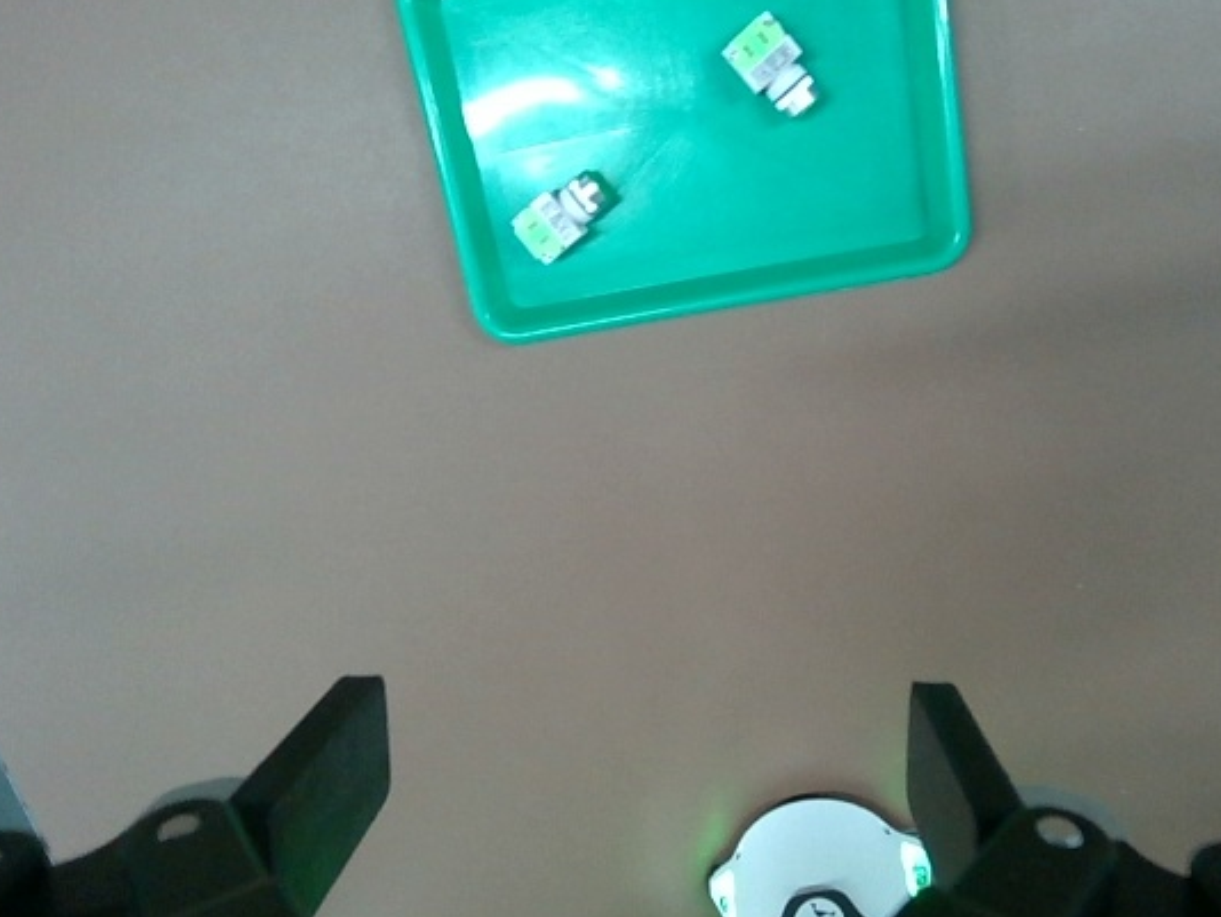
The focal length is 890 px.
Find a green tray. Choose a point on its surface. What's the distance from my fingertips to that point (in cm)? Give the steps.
Where the fingertips would meet: at (649, 736), depth ~ 16.4 cm
Green tray: at (568, 42), depth ~ 57.6 cm
Ahead = object depth - fingertip depth = 57.6 - 16.4 = 41.2 cm
Right of the fingertips ~ -7.9 cm
Down from the fingertips ~ -29.6 cm
Total distance = sqrt(ahead**2 + right**2 + down**2) = sqrt(41.2**2 + (-7.9)**2 + (-29.6)**2) = 51.3 cm
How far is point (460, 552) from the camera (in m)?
0.680
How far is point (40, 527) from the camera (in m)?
0.682
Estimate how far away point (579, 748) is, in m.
0.729
